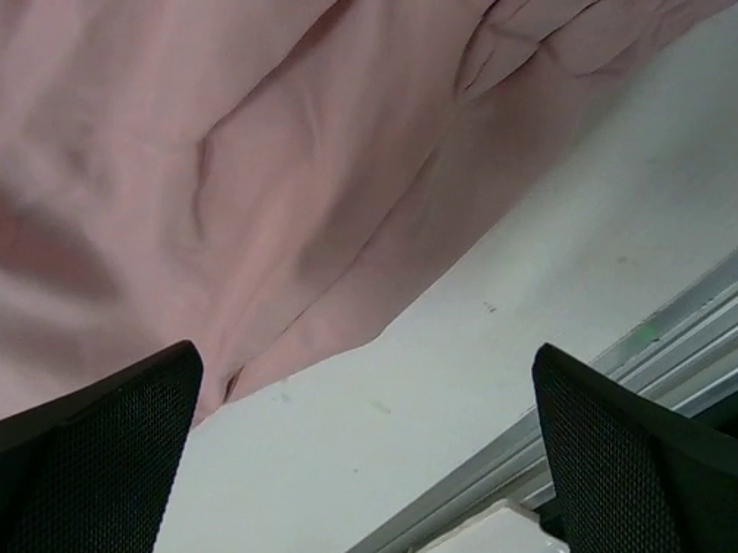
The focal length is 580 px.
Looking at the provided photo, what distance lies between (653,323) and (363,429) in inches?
6.30

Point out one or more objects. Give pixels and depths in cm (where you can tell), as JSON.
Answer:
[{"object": "metal rail", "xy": [682, 367], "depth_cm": 22.7}, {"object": "trousers", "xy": [213, 119]}]

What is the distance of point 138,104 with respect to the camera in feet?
0.537

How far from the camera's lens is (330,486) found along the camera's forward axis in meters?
0.358

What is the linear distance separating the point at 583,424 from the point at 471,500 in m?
0.244

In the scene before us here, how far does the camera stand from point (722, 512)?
63 mm

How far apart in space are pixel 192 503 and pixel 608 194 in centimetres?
37.3

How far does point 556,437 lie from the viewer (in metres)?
0.126

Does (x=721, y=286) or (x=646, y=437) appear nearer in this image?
(x=646, y=437)

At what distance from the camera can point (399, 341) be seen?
0.849 ft

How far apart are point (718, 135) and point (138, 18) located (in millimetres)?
166

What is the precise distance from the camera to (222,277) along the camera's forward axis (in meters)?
0.216

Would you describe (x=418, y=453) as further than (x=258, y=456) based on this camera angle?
No

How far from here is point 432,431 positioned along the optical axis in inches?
11.66

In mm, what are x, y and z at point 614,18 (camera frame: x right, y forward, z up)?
(64, 148, 68)

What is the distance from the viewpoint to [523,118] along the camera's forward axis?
6.61 inches

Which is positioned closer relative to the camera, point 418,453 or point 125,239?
point 125,239

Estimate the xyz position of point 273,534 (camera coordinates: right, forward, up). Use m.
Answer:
(-0.071, 0.425, -0.193)
